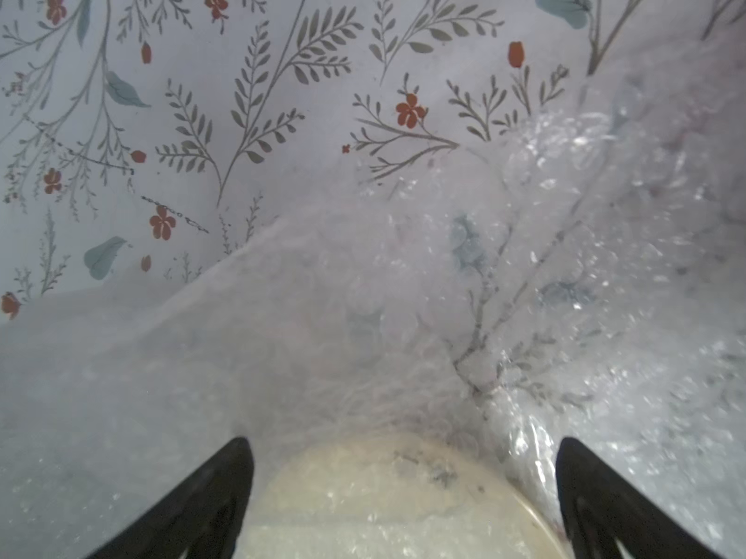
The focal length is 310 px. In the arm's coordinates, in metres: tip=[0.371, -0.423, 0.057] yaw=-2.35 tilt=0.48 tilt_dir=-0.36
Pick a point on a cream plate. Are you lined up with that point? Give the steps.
Cream plate: at (394, 503)
Where the gripper would land: (430, 394)
Error right in the picture ~ -0.017 m
Error up in the picture ~ -0.050 m
Picture right, in the arm's axes = (cos(yaw), sin(yaw)) = (cos(-2.35), sin(-2.35)) = (-0.703, -0.711)
Picture up, in the arm's axes = (-sin(yaw), cos(yaw)) = (0.711, -0.703)
Move = error right * picture right + error up * picture up = -0.017 * (-0.703, -0.711) + (-0.050) * (0.711, -0.703) = (-0.024, 0.047) m
Target = tip + move = (0.371, -0.423) + (-0.024, 0.047) = (0.347, -0.376) m
Length of the move = sqrt((-0.024)**2 + 0.047**2) = 0.053 m
Lined up (within 0.02 m)? 0.053 >= 0.02, so no
